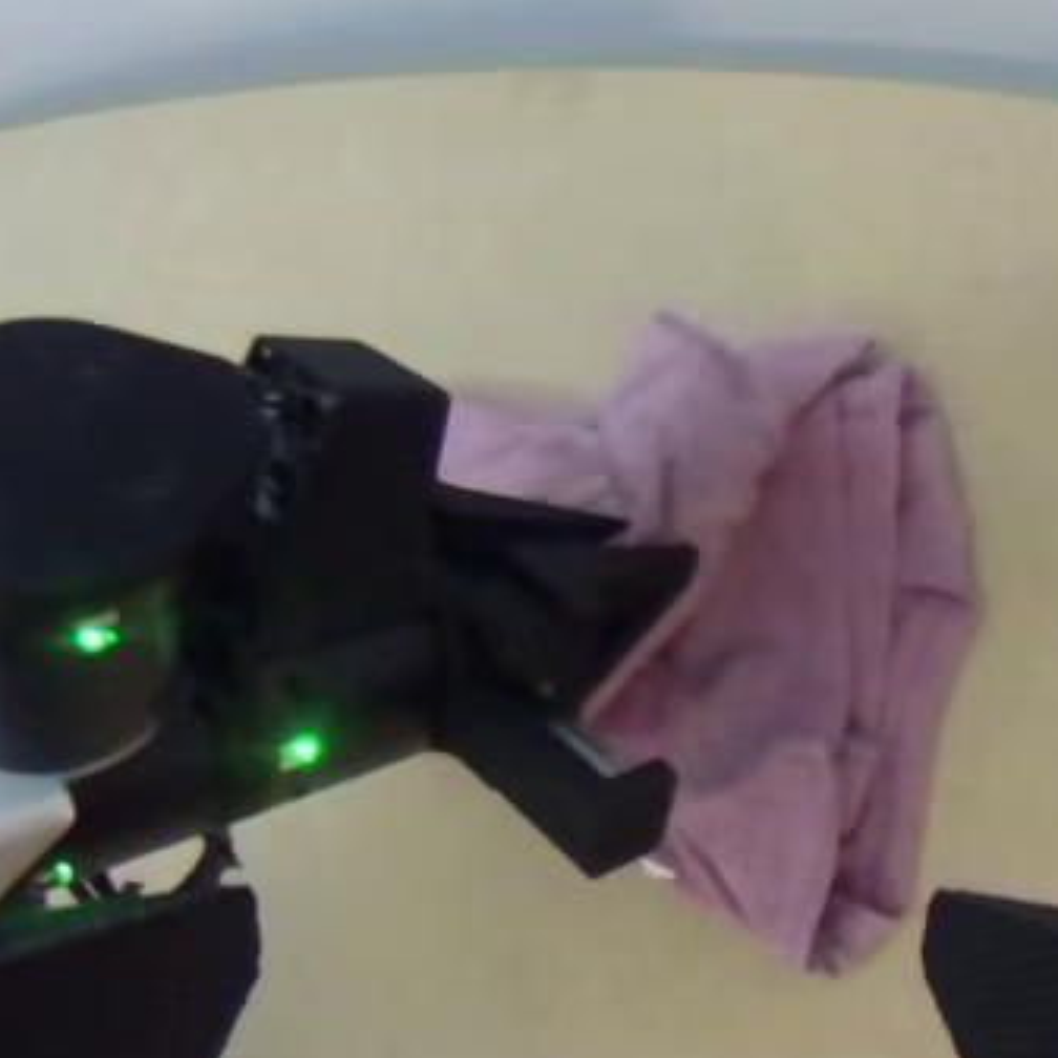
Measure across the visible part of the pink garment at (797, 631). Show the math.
Actual size ≈ 21.2 cm
Endpoints: (637, 347), (918, 846)
Size in pixels = √((918 − 637)² + (846 − 347)²) = 573 px
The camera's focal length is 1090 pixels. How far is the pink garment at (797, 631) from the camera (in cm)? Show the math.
Depth = focal length × actual size / size in pixels = 1090 × 21.2 / 573 = 40.3 cm
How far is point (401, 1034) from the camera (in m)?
0.389
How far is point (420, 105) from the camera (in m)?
0.473
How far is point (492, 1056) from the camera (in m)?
0.380
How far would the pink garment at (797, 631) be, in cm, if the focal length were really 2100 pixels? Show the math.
Depth = focal length × actual size / size in pixels = 2100 × 21.2 / 573 = 77.7 cm
